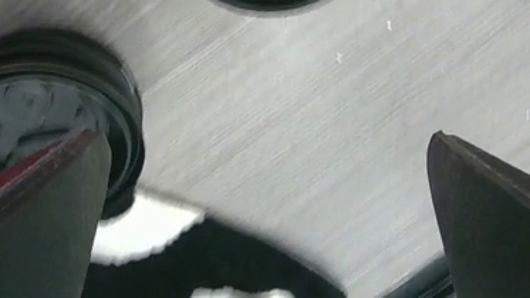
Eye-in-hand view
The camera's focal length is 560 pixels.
<question>For the next grasp on the loose black lid, shift left or shift right?
Options: left | right</question>
<answer>left</answer>
<question>What's the z-distance of the loose black lid from the camera?
Options: 53 centimeters | 25 centimeters</question>
<answer>25 centimeters</answer>
